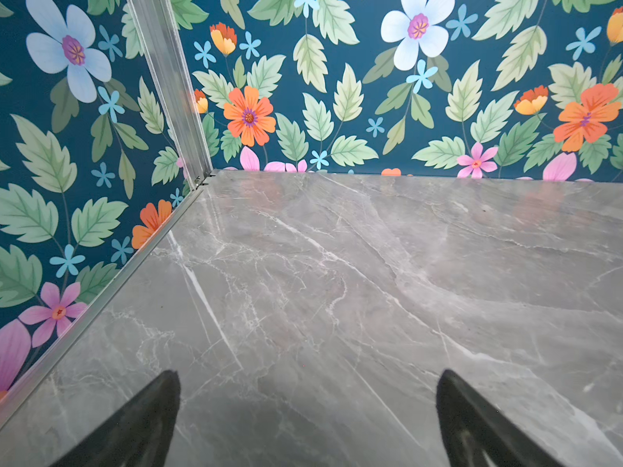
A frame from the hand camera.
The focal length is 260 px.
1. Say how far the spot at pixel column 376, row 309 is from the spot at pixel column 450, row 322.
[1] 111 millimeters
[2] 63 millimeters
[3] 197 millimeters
[2] 63 millimeters
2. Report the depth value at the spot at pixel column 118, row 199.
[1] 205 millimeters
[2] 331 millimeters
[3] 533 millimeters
[2] 331 millimeters
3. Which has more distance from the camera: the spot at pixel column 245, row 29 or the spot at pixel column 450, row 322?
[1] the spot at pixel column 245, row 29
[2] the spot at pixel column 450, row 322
[1] the spot at pixel column 245, row 29
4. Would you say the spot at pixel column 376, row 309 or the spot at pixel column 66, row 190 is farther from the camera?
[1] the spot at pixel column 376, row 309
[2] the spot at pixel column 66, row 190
[2] the spot at pixel column 66, row 190
